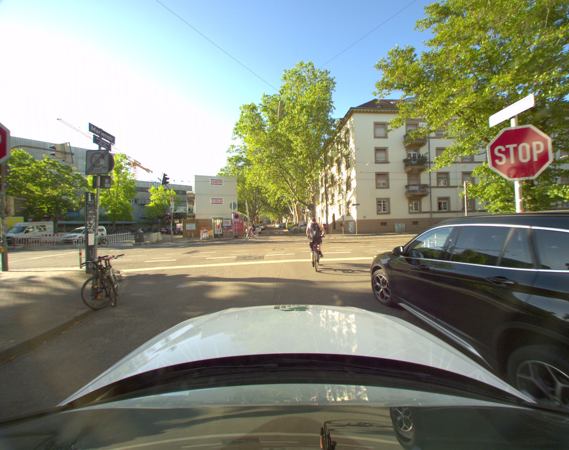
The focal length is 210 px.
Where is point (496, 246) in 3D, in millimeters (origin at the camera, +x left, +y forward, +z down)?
(-1893, 1935, 203)

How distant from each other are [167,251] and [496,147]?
53.6ft

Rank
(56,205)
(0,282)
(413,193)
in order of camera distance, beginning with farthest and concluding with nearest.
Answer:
(56,205) → (413,193) → (0,282)

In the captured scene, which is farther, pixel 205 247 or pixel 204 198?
pixel 204 198

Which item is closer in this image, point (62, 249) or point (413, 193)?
point (62, 249)

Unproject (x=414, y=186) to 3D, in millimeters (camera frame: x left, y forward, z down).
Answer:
(-16061, 27161, -4734)

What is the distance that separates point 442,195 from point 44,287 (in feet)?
113

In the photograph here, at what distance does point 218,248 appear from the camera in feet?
50.6

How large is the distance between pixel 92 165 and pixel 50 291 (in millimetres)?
3364

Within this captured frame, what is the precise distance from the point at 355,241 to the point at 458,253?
1513 cm

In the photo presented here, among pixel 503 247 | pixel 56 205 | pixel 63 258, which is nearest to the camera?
pixel 503 247

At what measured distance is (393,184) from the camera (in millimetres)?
26700

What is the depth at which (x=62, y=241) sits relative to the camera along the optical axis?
81.1 ft

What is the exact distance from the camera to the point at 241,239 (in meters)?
24.5

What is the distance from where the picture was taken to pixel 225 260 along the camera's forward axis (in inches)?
381

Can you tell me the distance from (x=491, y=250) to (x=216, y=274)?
6.72 metres

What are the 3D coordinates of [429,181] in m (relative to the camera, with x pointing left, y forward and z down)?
(-17.89, 27.10, -5.30)

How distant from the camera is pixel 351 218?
28.3 metres

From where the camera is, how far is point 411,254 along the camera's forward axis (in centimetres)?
334

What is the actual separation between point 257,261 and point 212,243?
1230cm

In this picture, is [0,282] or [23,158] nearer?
[23,158]

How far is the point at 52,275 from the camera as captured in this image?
7087 mm

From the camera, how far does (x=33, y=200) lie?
24051 mm
